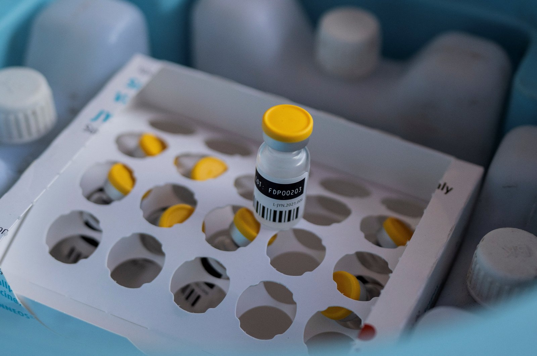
[request] Need the vaccine vial located at column 282, row 167's length. Give it in millimetres. Digits only.
[reply] 37
[request] how wide the vaccine vial located at column 282, row 167 is in millimetres? Digits only.
[reply] 16
[request] Looking at the yellow vial cap located at column 287, row 123, how wide is it in millimetres? Digits only.
[reply] 14
[request] Which is the more distant of the white vial label located at column 279, row 197 and the white bottle cap located at column 348, row 42?
[reply] white bottle cap
[request] I'm curious how wide the white vial label located at column 279, row 197 is. Give it in millimetres. Digits only.
[reply] 16
